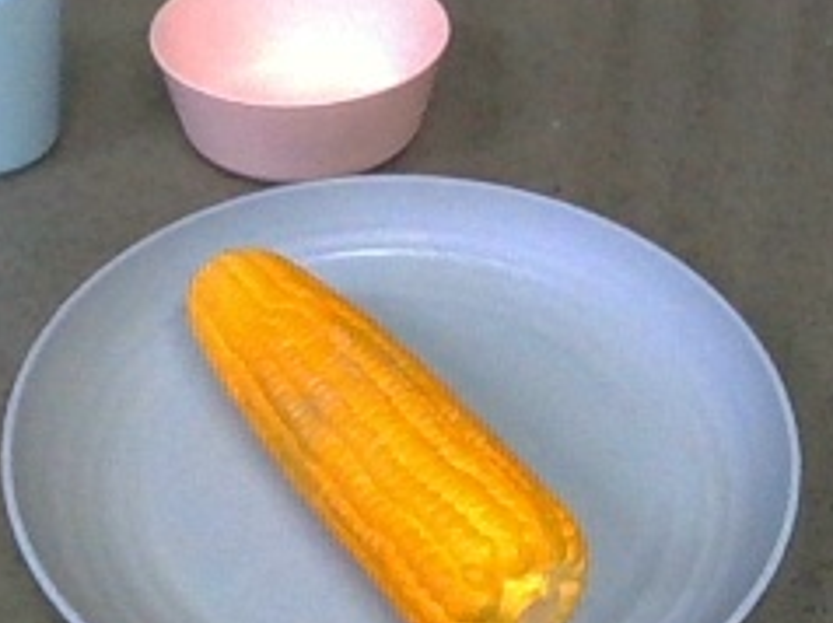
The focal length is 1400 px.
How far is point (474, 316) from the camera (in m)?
0.473
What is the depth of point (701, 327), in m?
0.443
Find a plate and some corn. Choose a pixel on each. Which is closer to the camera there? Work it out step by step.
Plate: at (610, 365), depth ≈ 45.2 cm
Corn: at (414, 488), depth ≈ 35.5 cm
Comparison: 35.5 < 45.2
Answer: corn
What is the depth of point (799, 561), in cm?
39.3
